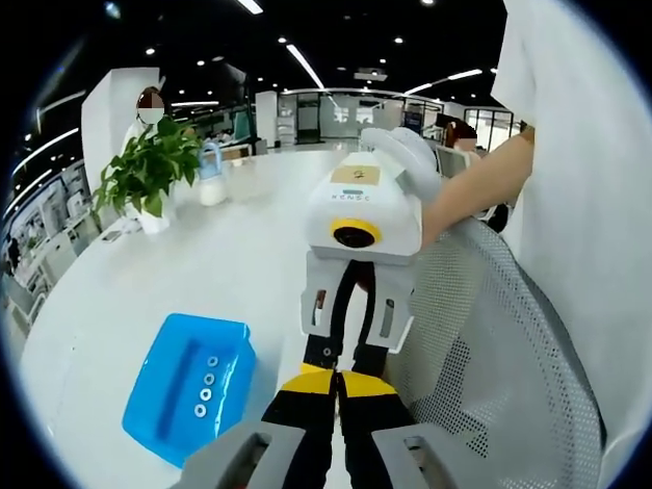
- estimated depth of pixel (371, 287): 156 mm
- distant one of pixel (199, 145), pixel (374, 168): pixel (199, 145)
- range to pixel (491, 199): 196 mm
- depth reading for pixel (324, 82): 4344 mm
